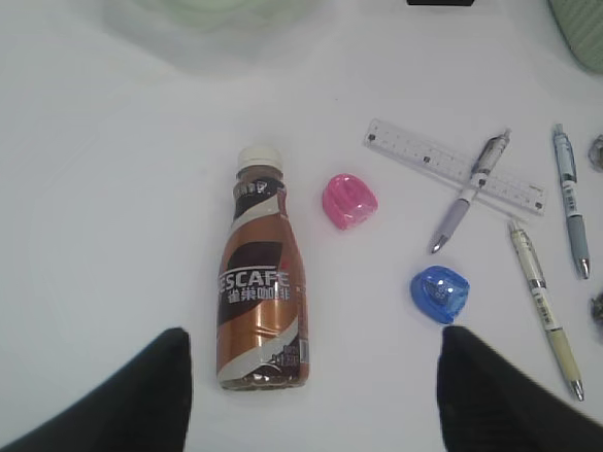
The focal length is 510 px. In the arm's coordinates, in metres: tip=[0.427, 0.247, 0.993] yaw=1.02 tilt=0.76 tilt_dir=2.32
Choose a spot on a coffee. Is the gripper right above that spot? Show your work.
Coffee: pixel (262, 299)
Where the gripper would land: (223, 398)
Gap right in the picture: about 0.014 m
Gap up in the picture: about 0.054 m
Picture right, in the arm's axes = (cos(yaw), sin(yaw)) = (cos(1.02), sin(1.02)) = (0.523, 0.852)
Picture up, in the arm's axes = (-sin(yaw), cos(yaw)) = (-0.852, 0.523)
Move = gap right * picture right + gap up * picture up = 0.014 * (0.523, 0.852) + 0.054 * (-0.852, 0.523) = (-0.039, 0.040) m
Target = tip + move = (0.427, 0.247) + (-0.039, 0.040) = (0.388, 0.287) m
Length of the move = sqrt((-0.039)^2 + 0.040^2) = 0.056 m
Lined up (within 0.02 m)? 0.056 >= 0.02, so no
